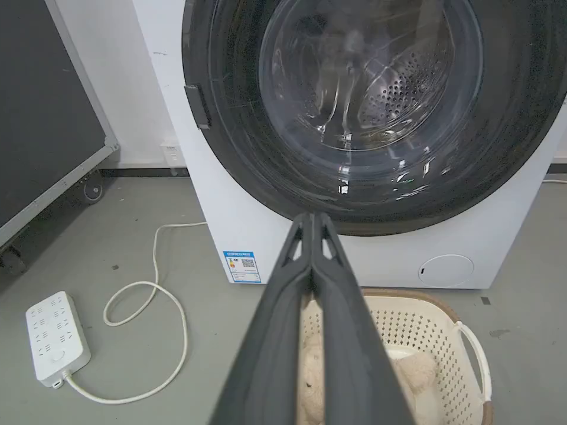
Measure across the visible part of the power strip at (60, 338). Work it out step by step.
Real span ≈ 11.2 cm
Opposite edges: (31, 349), (82, 331)
Span in the image = √((82 − 31)² + (349 − 331)²) = 54 px
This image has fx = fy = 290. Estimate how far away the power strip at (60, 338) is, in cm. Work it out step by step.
Distance from the camera = focal length × real span / span in the image = 290 × 11.2 / 54 = 60.1 cm
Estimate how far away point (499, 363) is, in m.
0.548
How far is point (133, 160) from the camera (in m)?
1.172
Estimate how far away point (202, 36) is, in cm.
35.6
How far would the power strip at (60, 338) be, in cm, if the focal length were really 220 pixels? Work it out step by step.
Distance from the camera = focal length × real span / span in the image = 220 × 11.2 / 54 = 45.6 cm
